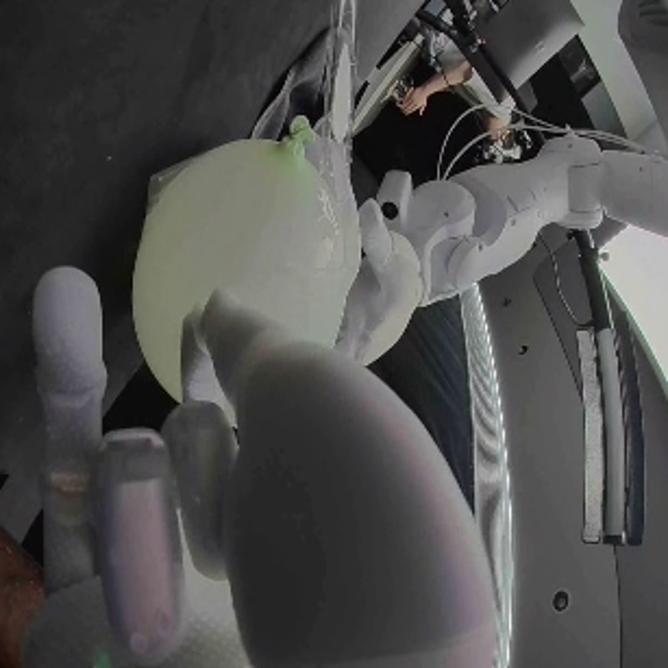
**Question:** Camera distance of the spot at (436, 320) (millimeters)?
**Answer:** 1972 mm from the camera.

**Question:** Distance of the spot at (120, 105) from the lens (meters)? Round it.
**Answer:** Roughly 0.09 m from the viewpoint.

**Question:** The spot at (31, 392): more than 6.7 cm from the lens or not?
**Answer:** yes

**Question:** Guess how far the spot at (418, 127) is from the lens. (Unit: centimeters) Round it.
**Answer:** 215 cm.

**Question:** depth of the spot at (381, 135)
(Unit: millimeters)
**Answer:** 2216 mm or so.

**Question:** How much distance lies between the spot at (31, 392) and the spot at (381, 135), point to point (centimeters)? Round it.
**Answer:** That's roughly 253 cm.

